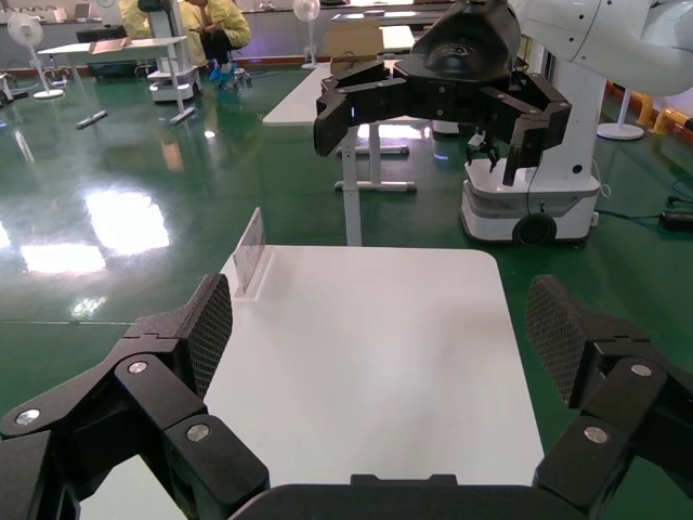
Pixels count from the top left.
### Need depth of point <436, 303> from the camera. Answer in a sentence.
The scene depth at point <436, 303> is 0.9m.

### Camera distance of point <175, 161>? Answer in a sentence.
The estimated depth of point <175, 161> from the camera is 3.1m.

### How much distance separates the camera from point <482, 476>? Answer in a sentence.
Along the camera's viewing axis, point <482, 476> is 0.6m out.

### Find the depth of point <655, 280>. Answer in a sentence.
Point <655, 280> has a depth from the camera of 1.9m.

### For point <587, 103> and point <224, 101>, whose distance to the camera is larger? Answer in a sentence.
Between point <587, 103> and point <224, 101>, the more distant from the lens is point <224, 101>.

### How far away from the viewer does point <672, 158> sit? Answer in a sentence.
In camera coordinates, point <672, 158> has a depth of 3.0m.

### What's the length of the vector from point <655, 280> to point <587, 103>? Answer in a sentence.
Going straight from point <655, 280> to point <587, 103> covers 0.8m.

